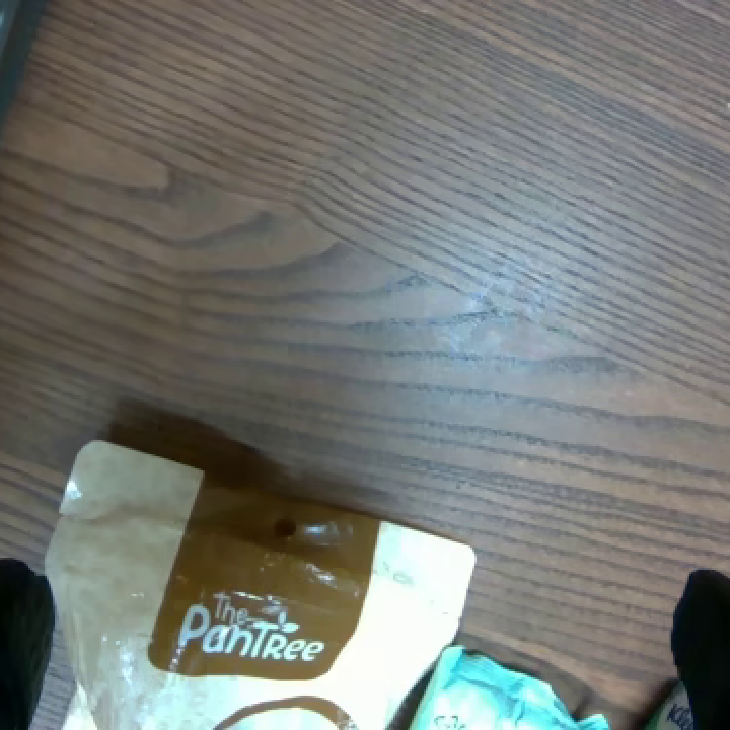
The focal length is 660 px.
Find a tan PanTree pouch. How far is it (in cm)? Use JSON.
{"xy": [260, 607], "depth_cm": 22.6}
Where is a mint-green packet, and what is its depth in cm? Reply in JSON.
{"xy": [481, 696], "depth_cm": 25.4}
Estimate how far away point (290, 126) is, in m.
0.244
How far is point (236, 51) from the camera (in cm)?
24.0
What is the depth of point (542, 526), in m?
0.265
